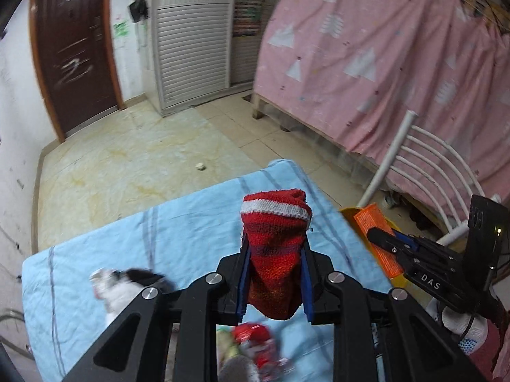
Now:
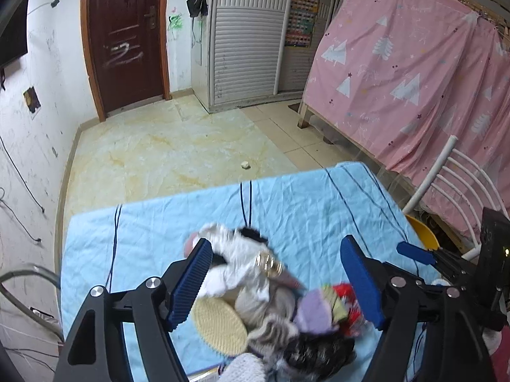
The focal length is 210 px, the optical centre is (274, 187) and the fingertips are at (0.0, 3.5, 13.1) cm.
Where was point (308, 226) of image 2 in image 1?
[215, 253]
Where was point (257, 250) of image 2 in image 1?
[134, 296]
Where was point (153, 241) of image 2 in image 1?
[77, 281]
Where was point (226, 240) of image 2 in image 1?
[107, 288]
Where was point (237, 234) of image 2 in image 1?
[124, 277]
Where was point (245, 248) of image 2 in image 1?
[122, 296]
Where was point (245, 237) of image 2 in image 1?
[129, 281]
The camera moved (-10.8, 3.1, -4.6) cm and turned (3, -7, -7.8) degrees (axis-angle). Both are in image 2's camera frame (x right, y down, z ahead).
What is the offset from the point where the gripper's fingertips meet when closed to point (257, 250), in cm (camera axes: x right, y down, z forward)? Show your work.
Same point in image 1: (134, 296)
Lens distortion: too large to triangulate
Depth: about 20.1 cm
Right of the camera: about -1.7 cm
Down from the camera: about 6.2 cm
From the fingertips = (right, down, depth) - fingertips = (-1.7, 6.2, 20.1) - (0.0, 3.5, 13.1) = (-1.7, 2.7, 7.0) cm
Between the fingers? no
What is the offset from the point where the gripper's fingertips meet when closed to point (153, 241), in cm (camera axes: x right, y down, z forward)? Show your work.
Same point in image 1: (77, 281)
Lens distortion: too large to triangulate
Depth: about 24.6 cm
Right of the camera: about -16.4 cm
Down from the camera: about 7.5 cm
From the fingertips = (right, down, depth) - fingertips = (-16.4, 7.5, 24.6) - (0.0, 3.5, 13.1) = (-16.4, 4.0, 11.5) cm
Between the fingers? no
